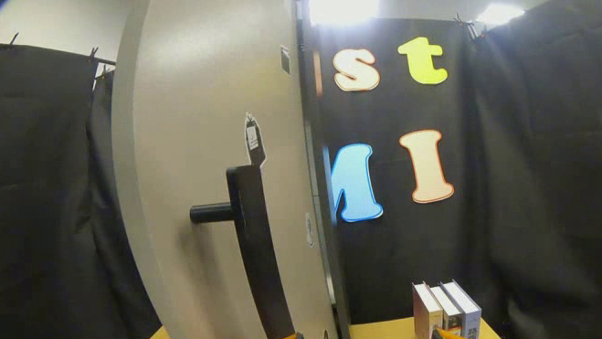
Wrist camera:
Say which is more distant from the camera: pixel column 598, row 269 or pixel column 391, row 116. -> I'd go with pixel column 391, row 116.
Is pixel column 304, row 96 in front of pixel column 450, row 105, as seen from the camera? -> Yes.
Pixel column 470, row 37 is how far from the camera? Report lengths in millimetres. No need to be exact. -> Depth: 1076 millimetres.
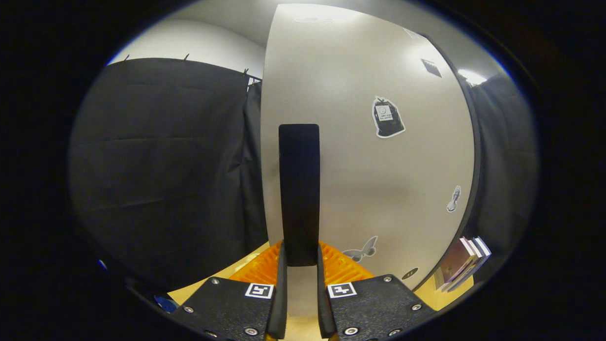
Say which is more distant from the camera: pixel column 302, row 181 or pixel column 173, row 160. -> I'd go with pixel column 173, row 160.
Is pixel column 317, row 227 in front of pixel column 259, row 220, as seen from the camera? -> Yes.
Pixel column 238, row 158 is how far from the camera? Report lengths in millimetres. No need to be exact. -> Depth: 1077 millimetres.
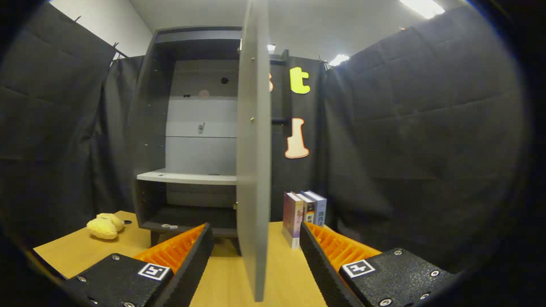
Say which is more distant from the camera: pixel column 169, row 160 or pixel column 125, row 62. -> I'd go with pixel column 125, row 62.
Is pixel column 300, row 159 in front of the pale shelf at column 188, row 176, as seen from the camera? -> No.
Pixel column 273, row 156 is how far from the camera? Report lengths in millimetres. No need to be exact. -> Depth: 1189 millimetres.
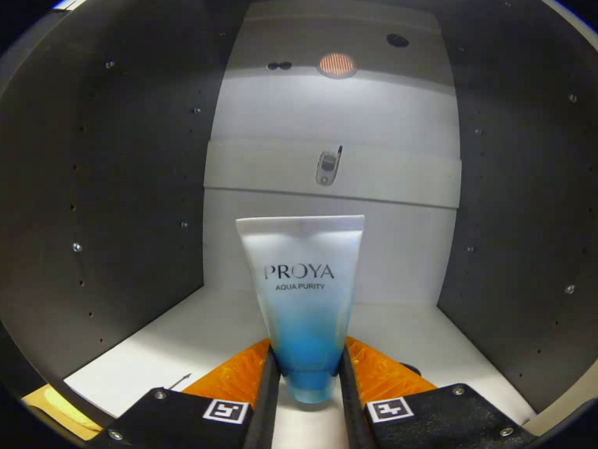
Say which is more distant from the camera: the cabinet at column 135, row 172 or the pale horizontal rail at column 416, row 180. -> I'd go with the pale horizontal rail.
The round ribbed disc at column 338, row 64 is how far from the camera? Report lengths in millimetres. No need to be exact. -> Depth: 294 millimetres.
